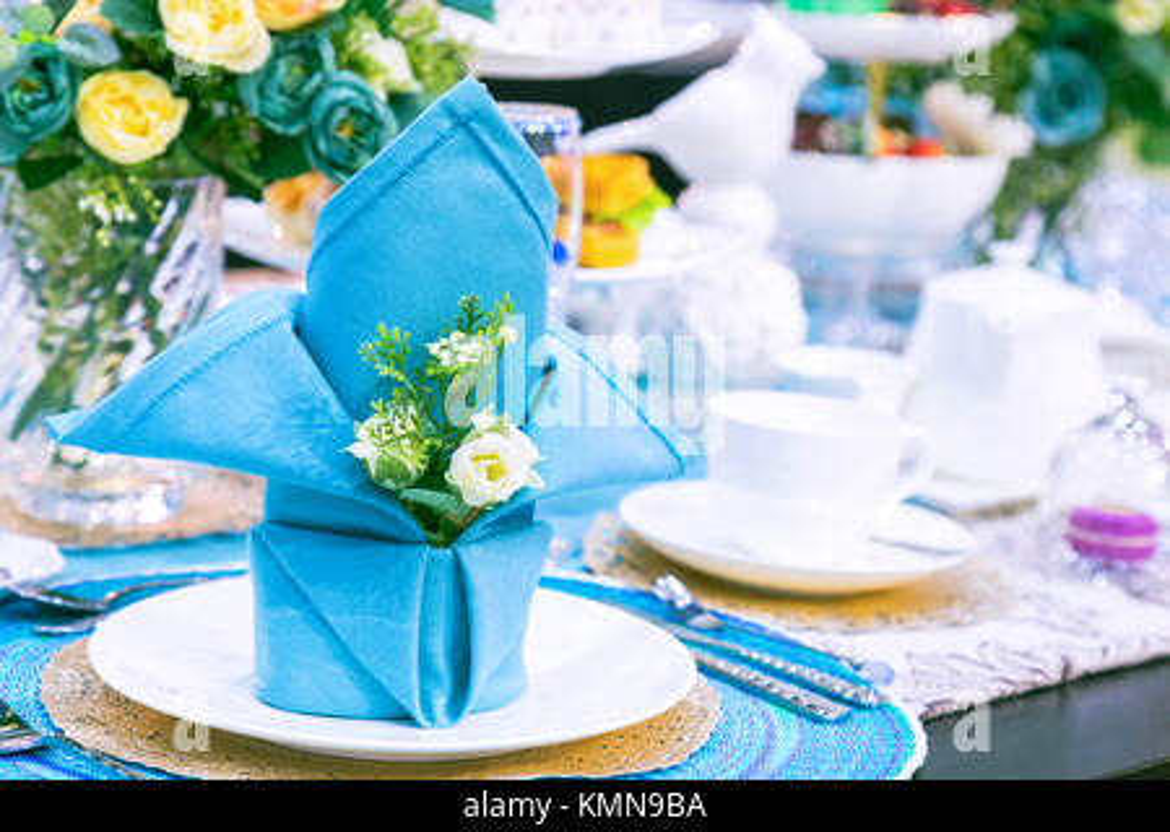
Grasp planning: width of the folded blue napkin at (321, 388)? Reply in plain English. Around 8.7 inches across.
Sanity check: how long is the white flower bouquet at (445, 425) really? Reply in plain English. Best guess, 3.4 inches.
I'd like to know the distance between the white saucer at (552, 711) and the folded blue napkin at (321, 388). Reply in plain English. The distance is about 5.5 inches.
Width across the white flower bouquet at (445, 425), please. Reply in plain English. roughly 2.2 inches
Actual length of the white saucer at (552, 711), please. Reply in plain English. Estimated 8.5 inches.
Which of the white serving bowl at (882, 201) and the gold lace placemat at (266, 760) is at the greater distance from the camera? Reply in plain English. It's the white serving bowl.
Which is further into the scene, the folded blue napkin at (321, 388) or the silver cutlery at (716, 625)? Reply in plain English. My answer is the silver cutlery.
